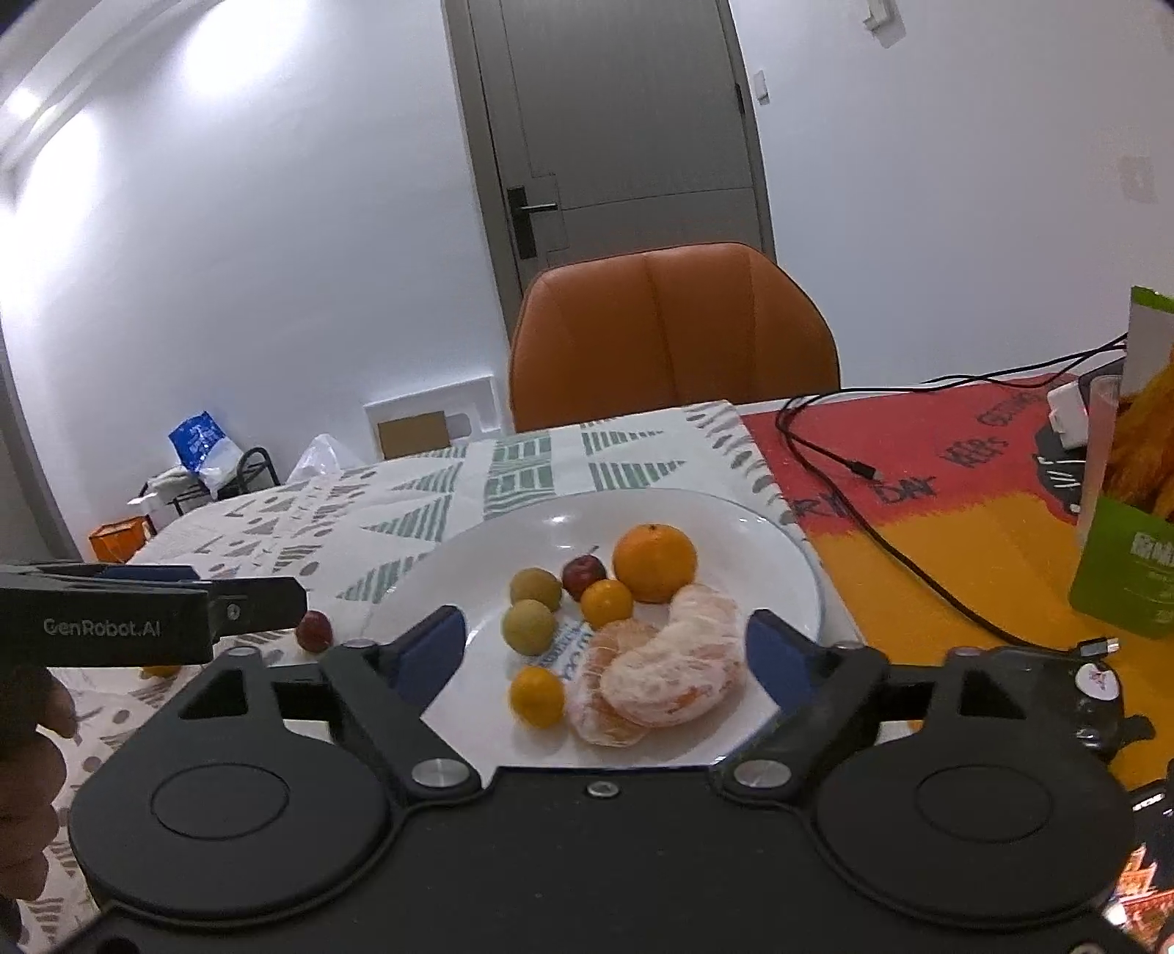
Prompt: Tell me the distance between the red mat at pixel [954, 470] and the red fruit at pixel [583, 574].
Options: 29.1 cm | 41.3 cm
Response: 29.1 cm

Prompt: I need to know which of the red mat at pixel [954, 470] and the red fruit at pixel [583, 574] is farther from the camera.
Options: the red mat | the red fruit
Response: the red mat

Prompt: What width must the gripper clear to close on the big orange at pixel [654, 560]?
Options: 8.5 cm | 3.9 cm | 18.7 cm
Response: 3.9 cm

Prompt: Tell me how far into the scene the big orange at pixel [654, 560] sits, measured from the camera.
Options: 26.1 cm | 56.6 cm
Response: 26.1 cm

